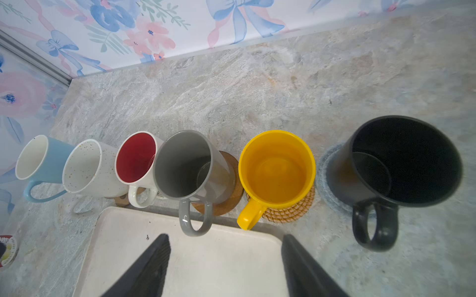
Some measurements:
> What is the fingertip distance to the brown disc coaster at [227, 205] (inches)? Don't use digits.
seven inches
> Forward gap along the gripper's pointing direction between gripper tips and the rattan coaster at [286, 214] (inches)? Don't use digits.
five inches
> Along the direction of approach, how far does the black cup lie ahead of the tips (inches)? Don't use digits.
four inches
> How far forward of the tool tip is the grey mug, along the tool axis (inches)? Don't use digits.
seven inches
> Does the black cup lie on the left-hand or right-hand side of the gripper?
right
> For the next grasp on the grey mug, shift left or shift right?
left
